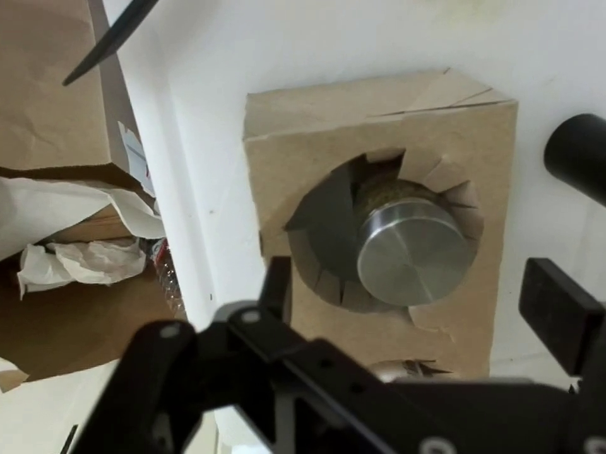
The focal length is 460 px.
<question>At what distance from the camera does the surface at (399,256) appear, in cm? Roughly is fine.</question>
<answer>about 18 centimetres</answer>
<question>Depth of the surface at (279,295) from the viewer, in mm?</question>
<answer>about 131 millimetres</answer>
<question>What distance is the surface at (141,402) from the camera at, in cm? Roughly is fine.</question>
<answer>about 9 centimetres</answer>
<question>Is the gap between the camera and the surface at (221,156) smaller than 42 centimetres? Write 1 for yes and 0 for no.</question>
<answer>1</answer>
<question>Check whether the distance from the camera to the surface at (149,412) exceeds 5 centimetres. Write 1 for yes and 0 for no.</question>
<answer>1</answer>
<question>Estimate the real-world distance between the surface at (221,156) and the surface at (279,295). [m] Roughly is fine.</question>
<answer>about 0.15 metres</answer>
